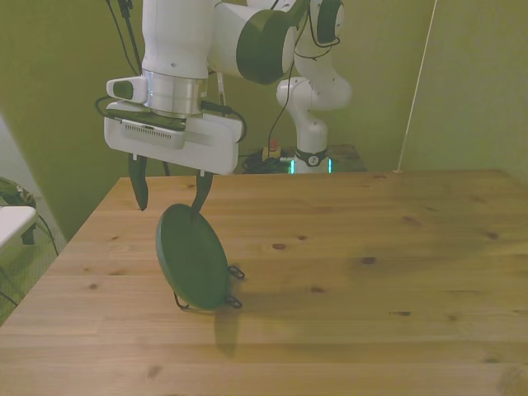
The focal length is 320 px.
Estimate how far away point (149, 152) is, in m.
0.469
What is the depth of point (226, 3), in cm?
44.5
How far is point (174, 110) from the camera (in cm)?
41.4
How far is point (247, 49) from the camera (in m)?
0.423
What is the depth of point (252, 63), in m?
0.430
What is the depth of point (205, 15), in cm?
38.3
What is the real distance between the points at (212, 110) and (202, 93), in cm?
2.5
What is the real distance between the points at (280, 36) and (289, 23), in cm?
3.1
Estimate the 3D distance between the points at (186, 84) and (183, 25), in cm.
6.6
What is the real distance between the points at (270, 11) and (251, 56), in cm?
6.4
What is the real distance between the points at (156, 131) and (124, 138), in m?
0.053
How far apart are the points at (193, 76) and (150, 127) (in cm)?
10.3
